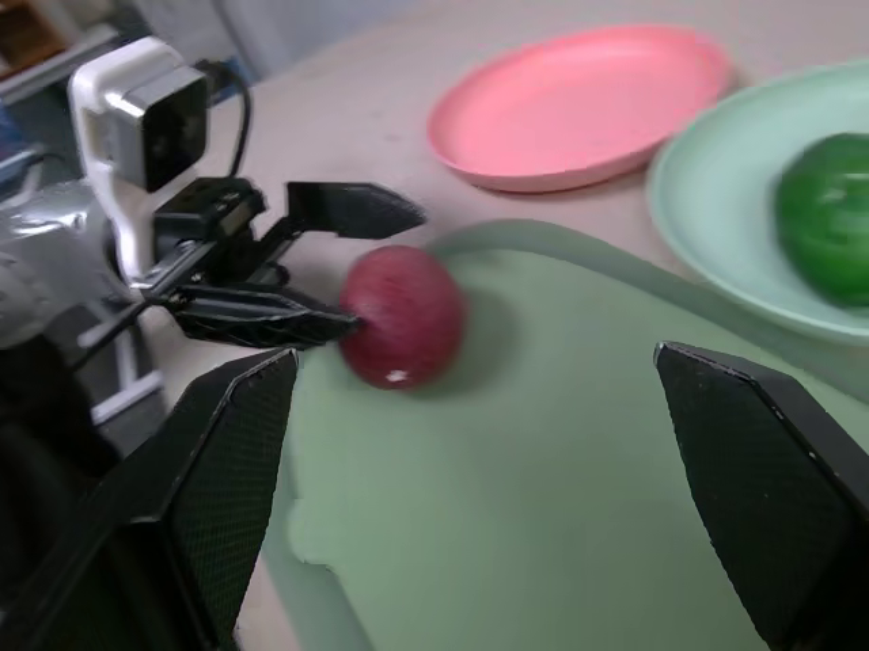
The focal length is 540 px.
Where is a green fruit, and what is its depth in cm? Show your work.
Pixel: (822, 193)
Edges: (821, 141), (821, 292)
Span in the image = 292 − 141 = 151 px
Real span ≈ 6.0 cm
Depth = focal length × real span / span in the image = 540 × 6.0 / 151 = 21.5 cm
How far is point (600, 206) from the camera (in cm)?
29.0
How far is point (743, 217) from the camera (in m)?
0.24
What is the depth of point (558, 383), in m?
0.23
